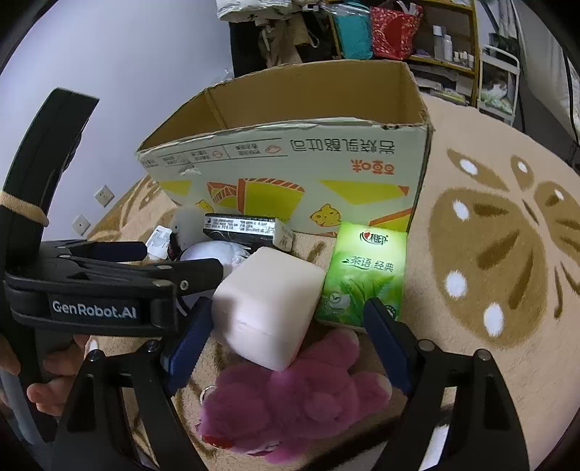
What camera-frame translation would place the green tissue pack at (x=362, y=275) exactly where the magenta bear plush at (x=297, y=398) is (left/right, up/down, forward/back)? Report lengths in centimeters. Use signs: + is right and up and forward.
[-4.2, -5.9, -4.1]
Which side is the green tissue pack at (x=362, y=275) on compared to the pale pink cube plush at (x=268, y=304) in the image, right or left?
right
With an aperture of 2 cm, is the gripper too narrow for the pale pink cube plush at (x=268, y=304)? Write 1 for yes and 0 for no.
1
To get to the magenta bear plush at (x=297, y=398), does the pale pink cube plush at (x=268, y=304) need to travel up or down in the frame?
down
